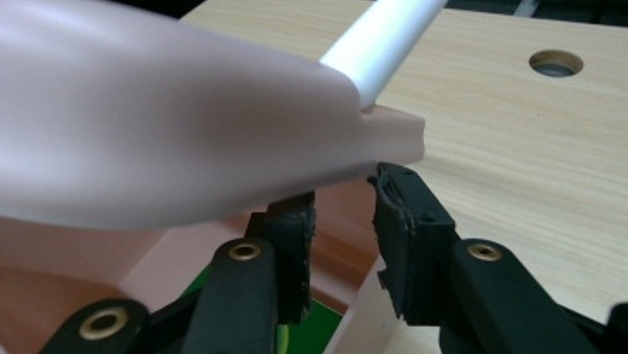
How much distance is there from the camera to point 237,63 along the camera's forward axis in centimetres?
6.6

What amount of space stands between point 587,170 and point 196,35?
1.113 feet

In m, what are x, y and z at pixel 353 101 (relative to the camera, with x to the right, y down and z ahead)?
(0.010, -0.019, 0.094)

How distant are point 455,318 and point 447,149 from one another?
0.29 m

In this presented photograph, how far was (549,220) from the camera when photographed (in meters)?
0.28

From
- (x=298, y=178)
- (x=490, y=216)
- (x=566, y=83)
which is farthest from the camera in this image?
(x=566, y=83)

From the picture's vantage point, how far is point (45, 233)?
0.25m

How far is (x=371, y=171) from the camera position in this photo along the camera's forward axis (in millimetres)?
124

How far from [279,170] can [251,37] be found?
1.659 feet

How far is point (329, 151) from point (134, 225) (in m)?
0.05

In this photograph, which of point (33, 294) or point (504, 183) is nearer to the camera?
point (33, 294)

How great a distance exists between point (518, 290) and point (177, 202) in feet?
0.19

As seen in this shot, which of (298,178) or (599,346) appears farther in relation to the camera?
(298,178)

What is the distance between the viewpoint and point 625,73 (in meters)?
0.36

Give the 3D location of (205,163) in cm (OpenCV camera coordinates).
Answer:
(-1.9, -0.2, 6.7)

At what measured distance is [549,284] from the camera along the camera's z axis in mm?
253

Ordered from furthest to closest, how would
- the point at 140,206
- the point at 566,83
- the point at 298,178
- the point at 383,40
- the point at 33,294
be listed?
the point at 566,83 > the point at 33,294 > the point at 383,40 > the point at 298,178 > the point at 140,206

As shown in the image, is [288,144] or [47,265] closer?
[288,144]

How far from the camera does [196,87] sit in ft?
0.20

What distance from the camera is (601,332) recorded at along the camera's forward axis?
0.06m

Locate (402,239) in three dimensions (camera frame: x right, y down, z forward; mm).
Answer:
(18, 13, 79)

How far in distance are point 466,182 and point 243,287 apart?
0.29m

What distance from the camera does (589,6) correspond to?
1.42 m
